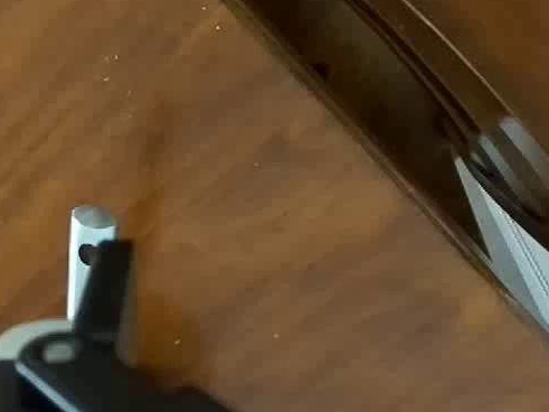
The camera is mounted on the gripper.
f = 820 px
### How far apart are the spot at (189, 319) and the spot at (324, 262) in real space, point to point? Use a full sentence.
Measured point to point, the spot at (189, 319) and the spot at (324, 262) are 10.0 cm apart.

### How far away from the viewer does the spot at (324, 262) sit? Use a full sentence.
Seen from the camera, the spot at (324, 262) lies at a depth of 53.7 cm.

### Work out how far the spot at (170, 180) is from the camera's viewpoint. Use a full sentence.
The spot at (170, 180) sits 51.4 cm from the camera.

### Which is farther away in this picture, the spot at (96, 13) or the spot at (189, 319)? Use a full sentence.
Seen from the camera, of the spot at (96, 13) and the spot at (189, 319) the further one is the spot at (189, 319).

### In the actual world, the spot at (125, 149) is how far from the spot at (96, 13)? Use a full sentence.
The spot at (125, 149) and the spot at (96, 13) sit about 8.6 cm from each other.

### camera to the spot at (82, 101) distance pls
Use a full sentence.
Judging by eye, the spot at (82, 101) is 49.2 cm from the camera.

### Could you estimate how far the spot at (125, 149) is from the camera? Use a full sentence.
The depth of the spot at (125, 149) is 50.5 cm.

### Under 100 cm from the camera, the spot at (367, 281)? (yes/no)
Yes.

